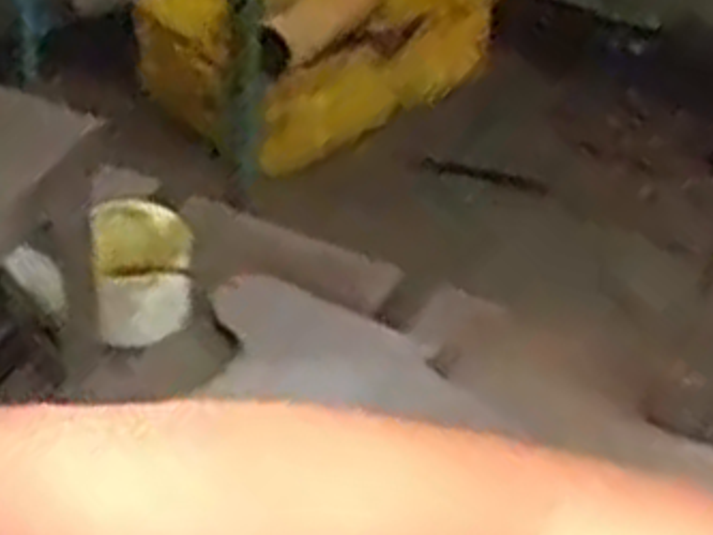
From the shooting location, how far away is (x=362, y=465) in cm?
36.1

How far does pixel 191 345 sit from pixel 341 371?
0.079m

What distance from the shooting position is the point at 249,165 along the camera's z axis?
2290 mm

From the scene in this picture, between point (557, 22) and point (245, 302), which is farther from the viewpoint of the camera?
point (557, 22)

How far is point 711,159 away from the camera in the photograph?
2.155 meters

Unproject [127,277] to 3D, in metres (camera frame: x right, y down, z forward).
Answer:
(-0.120, 0.005, 0.844)

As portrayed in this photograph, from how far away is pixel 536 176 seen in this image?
2.286 meters

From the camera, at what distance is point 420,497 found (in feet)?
1.161

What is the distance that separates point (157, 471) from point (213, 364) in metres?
0.480

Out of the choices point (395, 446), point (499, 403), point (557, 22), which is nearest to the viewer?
point (395, 446)

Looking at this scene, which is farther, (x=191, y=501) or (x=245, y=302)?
(x=245, y=302)

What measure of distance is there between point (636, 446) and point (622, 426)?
0.056ft

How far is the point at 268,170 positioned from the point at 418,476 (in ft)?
6.608

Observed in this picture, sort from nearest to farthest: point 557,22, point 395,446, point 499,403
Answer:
point 395,446 < point 499,403 < point 557,22

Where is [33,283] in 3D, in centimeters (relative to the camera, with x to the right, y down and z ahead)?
(-15.9, 0.8, 78.7)

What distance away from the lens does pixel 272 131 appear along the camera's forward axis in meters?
2.234

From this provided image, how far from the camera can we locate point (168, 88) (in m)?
2.461

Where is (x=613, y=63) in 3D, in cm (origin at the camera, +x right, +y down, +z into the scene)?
(37.6, -30.4, 248.9)

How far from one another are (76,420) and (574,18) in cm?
212.0

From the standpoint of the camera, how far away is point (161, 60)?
247.0 cm

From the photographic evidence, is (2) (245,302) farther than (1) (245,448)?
Yes

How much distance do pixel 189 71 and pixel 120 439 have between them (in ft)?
6.677

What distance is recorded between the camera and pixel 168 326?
845 mm
